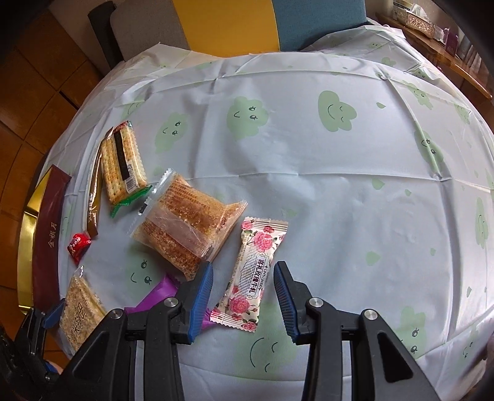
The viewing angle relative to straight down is 25 degrees.
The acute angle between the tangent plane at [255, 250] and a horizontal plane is 8 degrees.
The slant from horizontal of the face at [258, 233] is 28 degrees.
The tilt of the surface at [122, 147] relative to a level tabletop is 14 degrees.
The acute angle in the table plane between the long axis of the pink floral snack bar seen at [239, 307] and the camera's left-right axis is 73 degrees.
